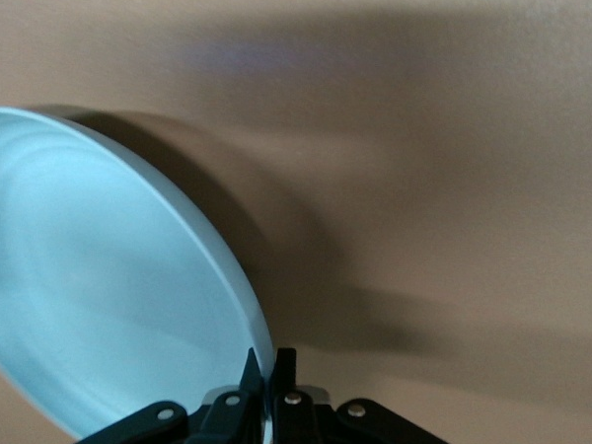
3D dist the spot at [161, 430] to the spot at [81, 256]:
11.3 cm.
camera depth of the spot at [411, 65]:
11.5 cm.
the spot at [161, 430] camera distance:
10.2 cm.
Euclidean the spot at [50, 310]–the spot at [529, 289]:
22.7 cm.
